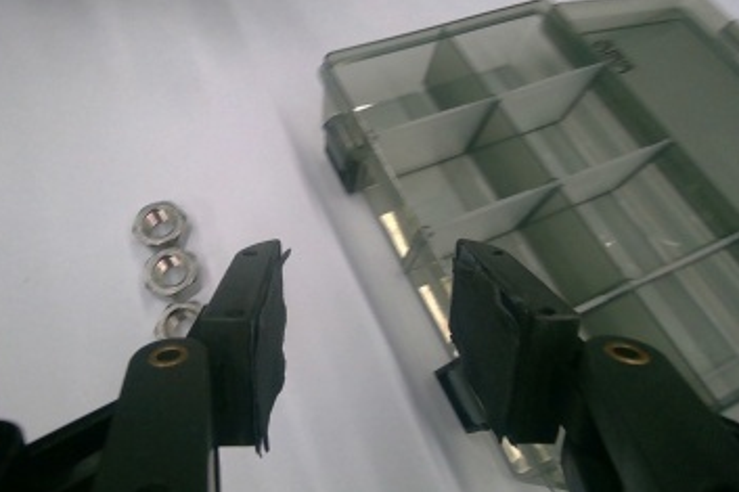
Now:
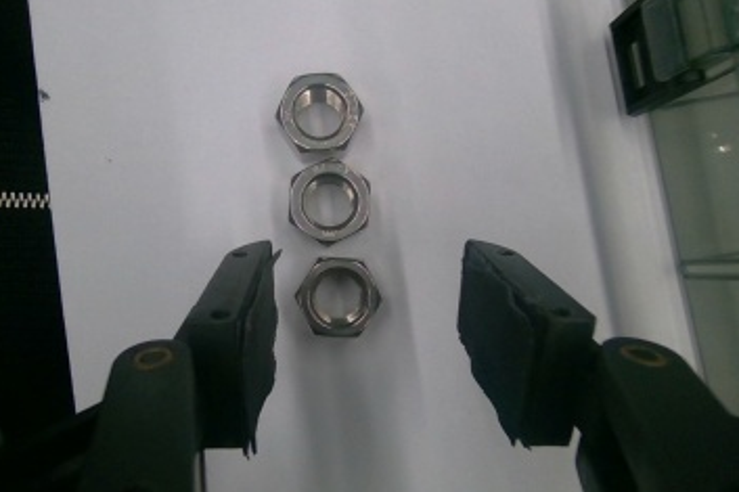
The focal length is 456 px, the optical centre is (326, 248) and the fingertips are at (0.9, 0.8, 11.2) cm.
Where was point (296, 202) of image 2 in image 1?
[149, 275]
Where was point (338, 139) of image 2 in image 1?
[172, 234]
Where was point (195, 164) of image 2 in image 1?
[84, 270]
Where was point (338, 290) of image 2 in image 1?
[181, 324]
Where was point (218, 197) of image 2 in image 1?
[100, 287]
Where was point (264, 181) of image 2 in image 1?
[131, 271]
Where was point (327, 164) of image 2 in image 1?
[166, 250]
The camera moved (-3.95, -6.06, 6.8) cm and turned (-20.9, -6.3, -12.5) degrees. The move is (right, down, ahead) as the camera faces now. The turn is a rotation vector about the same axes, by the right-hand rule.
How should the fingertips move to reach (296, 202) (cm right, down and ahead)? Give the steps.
In image 1: (149, 275)
Lens distortion: small
Without the rotation = (149, 275) rotated by (20.9, 6.3, 12.5) degrees = (213, 72)
Parallax in y = 72 - 202 = -130 px
Pixels from centre = 72 - 248 = -176 px
Depth = (focal length * move down - pixels from centre * move ahead) / parallax = (456 * (-6.06) - (-176) * 6.8) / (-130) = (-2763.36 - (-1196.8)) / (-130) = -1566.56 / (-130) = 12.1 cm
Right of the camera = (x - centre x) * depth / focal length = (296 - 326) * 12.1 / 456 = -0.8 cm
Down from the camera = (y - centre y) * depth / focal length = (202 - 248) * 12.1 / 456 = -1.2 cm
Offset = (right, down, depth) - fingertips = (-0.8, -1.2, 12.1) - (0.9, 0.8, 11.2) = (-1.7, -2.0, 0.9) cm
Is that point where the fingertips would close? maybe
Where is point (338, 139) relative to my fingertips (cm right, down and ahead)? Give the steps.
In image 1: (172, 234)
Lens distortion: small
Without the rotation = (172, 234) rotated by (20.9, 6.3, 12.5) degrees = (240, 31)
Parallax in y = 31 - 139 = -108 px
Pixels from centre = 31 - 248 = -217 px
Depth = (focal length * move down - pixels from centre * move ahead) / parallax = (456 * (-6.06) - (-217) * 6.8) / (-108) = (-2763.36 - (-1475.6)) / (-108) = -1287.76 / (-108) = 11.9 cm
Right of the camera = (x - centre x) * depth / focal length = (338 - 326) * 11.9 / 456 = 0.3 cm
Down from the camera = (y - centre y) * depth / focal length = (139 - 248) * 11.9 / 456 = -2.8 cm
Offset = (right, down, depth) - fingertips = (0.3, -2.8, 11.9) - (0.9, 0.8, 11.2) = (-0.6, -3.6, 0.7) cm
Is that point where the fingertips would close? no
